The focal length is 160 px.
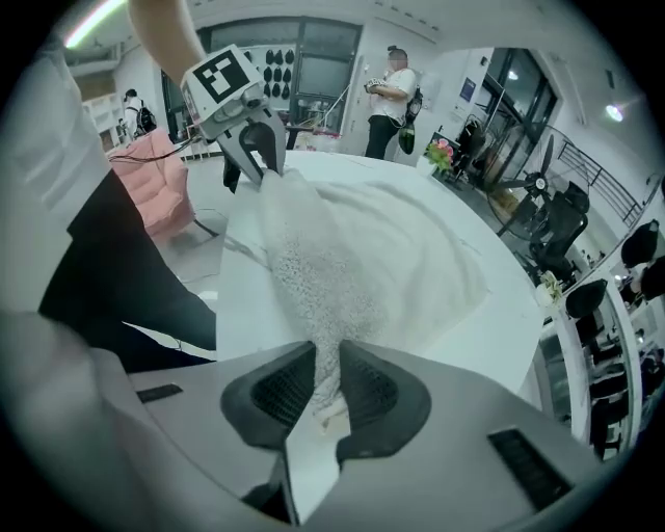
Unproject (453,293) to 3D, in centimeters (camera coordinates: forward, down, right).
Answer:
(17.5, 4.0, 16.2)

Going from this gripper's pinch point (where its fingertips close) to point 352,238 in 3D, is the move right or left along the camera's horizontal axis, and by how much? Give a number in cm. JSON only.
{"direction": "right", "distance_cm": 3.4}

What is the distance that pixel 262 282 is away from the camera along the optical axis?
14.7 centimetres

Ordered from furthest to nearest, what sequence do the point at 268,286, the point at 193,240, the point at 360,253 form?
1. the point at 193,240
2. the point at 360,253
3. the point at 268,286

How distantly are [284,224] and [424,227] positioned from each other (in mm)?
239

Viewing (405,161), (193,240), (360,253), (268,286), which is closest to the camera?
(268,286)

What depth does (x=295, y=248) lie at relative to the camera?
15.0cm

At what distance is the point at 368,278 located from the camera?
0.153 m

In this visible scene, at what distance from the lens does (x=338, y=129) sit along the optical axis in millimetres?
2249

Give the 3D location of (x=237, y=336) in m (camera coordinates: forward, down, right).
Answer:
(0.113, 0.061, -0.077)

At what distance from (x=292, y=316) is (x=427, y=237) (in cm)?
23.1

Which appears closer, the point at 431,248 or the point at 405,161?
the point at 431,248

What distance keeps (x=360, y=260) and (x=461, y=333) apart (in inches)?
5.99

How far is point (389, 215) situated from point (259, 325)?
234 mm

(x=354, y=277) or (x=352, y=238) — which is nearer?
(x=354, y=277)

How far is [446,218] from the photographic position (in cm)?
32.0

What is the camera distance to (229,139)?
0.161 m

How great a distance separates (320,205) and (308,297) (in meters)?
0.125

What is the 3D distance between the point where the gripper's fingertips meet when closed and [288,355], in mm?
28

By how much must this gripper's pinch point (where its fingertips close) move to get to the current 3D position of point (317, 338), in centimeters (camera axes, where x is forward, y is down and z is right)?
(1.0, 0.6, -0.4)

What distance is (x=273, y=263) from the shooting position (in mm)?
149

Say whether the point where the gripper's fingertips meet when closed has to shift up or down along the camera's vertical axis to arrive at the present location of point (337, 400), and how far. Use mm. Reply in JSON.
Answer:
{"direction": "down", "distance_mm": 56}

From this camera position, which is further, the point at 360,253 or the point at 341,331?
the point at 360,253

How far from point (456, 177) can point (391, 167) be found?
3465 mm

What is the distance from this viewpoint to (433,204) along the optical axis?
356mm

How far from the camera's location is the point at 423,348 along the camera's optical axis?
131 mm

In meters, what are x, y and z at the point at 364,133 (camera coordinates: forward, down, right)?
(1.950, -1.959, 0.503)
